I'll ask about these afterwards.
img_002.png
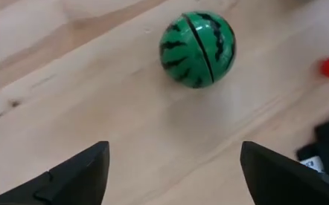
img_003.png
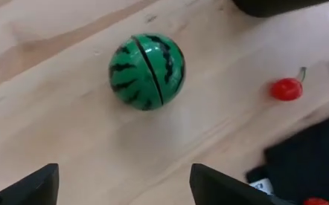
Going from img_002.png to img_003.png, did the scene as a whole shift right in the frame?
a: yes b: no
b
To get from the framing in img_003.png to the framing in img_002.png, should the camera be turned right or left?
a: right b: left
b
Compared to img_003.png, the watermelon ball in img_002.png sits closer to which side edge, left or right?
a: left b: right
b
